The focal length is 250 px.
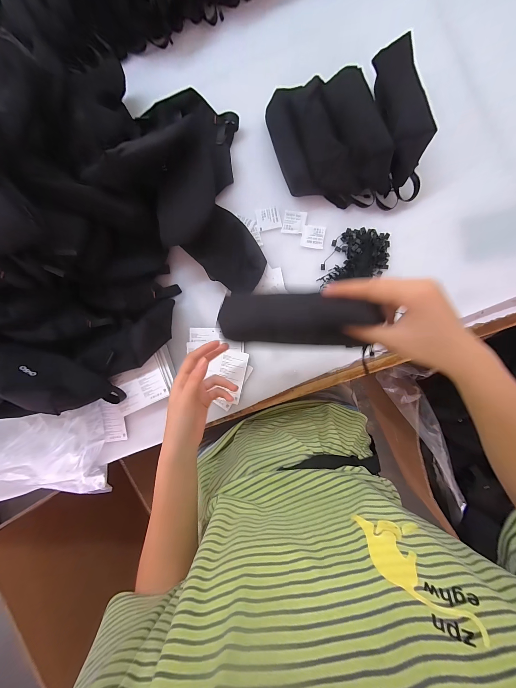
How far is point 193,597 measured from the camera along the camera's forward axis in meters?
0.210

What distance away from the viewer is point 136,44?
0.465 meters

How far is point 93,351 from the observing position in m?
0.414

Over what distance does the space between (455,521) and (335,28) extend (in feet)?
3.406

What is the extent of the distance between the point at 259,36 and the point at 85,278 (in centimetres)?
54.4

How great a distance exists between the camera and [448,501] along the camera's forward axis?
603 millimetres

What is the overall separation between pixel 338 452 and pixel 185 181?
1.600 feet

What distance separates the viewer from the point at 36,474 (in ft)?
1.336

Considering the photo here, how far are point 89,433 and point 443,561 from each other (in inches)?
19.67

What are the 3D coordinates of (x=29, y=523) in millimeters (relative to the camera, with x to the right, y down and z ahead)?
(-720, 564, 782)

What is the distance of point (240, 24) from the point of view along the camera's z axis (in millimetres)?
462

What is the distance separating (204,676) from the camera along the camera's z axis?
0.538ft

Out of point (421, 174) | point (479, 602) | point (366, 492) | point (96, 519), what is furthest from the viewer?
point (96, 519)

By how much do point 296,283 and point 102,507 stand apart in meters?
1.083

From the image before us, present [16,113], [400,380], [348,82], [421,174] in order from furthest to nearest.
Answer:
[400,380], [421,174], [348,82], [16,113]

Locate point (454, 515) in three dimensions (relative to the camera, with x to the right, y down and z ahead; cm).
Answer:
(46.4, 40.5, 58.7)

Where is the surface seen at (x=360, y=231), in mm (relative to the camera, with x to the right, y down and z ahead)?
(174, -190, 421)

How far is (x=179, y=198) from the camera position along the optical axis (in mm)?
389

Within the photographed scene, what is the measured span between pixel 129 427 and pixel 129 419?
0.049 feet

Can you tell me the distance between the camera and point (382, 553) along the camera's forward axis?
0.205 m

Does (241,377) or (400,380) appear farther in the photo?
(400,380)

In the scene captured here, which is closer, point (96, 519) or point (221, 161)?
point (221, 161)
